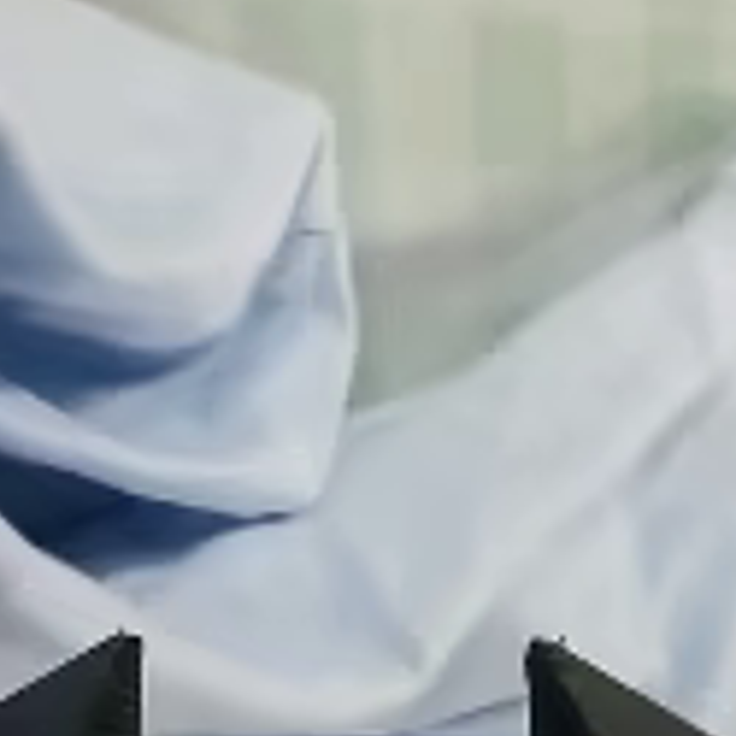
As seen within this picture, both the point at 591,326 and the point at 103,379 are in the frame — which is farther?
the point at 591,326

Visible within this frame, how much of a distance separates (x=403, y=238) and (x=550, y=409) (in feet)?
0.193

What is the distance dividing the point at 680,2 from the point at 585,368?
0.380ft

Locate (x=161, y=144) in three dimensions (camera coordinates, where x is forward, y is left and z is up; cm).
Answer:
(29.3, 4.2, 4.6)

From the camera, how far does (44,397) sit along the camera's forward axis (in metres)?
0.281

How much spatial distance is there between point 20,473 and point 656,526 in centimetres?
20.1

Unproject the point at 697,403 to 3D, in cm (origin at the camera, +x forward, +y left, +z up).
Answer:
(41.4, -9.6, -1.0)

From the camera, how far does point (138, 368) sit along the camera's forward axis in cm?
29.1

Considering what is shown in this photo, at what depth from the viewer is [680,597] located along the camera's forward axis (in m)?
0.410

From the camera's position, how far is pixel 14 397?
10.72 inches

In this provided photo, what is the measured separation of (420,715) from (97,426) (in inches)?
4.39

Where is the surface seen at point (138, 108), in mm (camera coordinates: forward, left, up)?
(290, 46, 52)

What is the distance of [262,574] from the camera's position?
1.005ft

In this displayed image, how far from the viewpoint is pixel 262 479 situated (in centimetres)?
30.2

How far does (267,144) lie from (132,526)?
87mm

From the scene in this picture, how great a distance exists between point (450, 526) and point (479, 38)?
12.6 centimetres

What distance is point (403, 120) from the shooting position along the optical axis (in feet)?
1.161

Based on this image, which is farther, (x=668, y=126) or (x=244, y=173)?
(x=668, y=126)

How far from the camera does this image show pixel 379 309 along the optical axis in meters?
0.352

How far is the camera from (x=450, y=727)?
13.94 inches

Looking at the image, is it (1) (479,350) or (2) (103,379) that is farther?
(1) (479,350)
